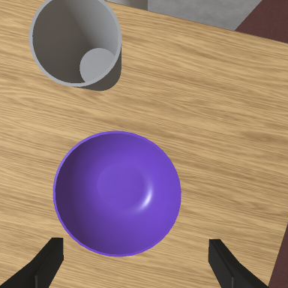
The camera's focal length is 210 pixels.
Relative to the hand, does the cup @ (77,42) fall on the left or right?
left

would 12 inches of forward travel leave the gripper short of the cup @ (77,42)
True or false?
false

